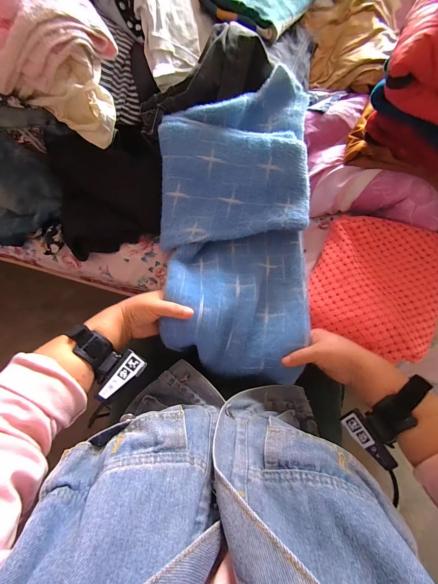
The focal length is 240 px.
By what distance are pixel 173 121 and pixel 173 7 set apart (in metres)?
0.225

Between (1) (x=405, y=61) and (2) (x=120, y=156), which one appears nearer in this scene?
(1) (x=405, y=61)

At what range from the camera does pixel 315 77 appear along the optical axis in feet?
1.799

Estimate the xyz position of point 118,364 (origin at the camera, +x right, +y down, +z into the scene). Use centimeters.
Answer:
(-13.2, 9.5, 32.2)

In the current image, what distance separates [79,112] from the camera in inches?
14.62

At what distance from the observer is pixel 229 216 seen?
0.419 m

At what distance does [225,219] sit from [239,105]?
181 millimetres

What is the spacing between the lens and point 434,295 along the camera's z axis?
0.391m

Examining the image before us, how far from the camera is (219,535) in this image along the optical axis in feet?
0.546

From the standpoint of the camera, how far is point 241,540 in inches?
5.92

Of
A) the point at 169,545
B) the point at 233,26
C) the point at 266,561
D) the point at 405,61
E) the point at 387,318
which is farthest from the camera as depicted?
the point at 233,26

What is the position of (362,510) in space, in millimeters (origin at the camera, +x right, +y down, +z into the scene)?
(99, 151, 169)

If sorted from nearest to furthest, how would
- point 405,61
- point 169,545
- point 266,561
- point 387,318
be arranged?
point 266,561, point 169,545, point 405,61, point 387,318

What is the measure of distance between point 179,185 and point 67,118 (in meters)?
0.192

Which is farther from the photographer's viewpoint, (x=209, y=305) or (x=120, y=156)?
(x=120, y=156)

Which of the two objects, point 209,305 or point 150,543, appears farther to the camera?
point 209,305

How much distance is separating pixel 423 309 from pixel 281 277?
0.224 meters

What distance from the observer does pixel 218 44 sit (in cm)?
39.9

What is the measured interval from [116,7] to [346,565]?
73.0 centimetres

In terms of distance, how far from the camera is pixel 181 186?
1.363ft

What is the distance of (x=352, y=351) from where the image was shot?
328mm

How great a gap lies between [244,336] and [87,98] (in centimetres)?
42.6

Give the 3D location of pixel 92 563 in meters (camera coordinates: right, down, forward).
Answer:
(-0.071, 0.151, 0.136)
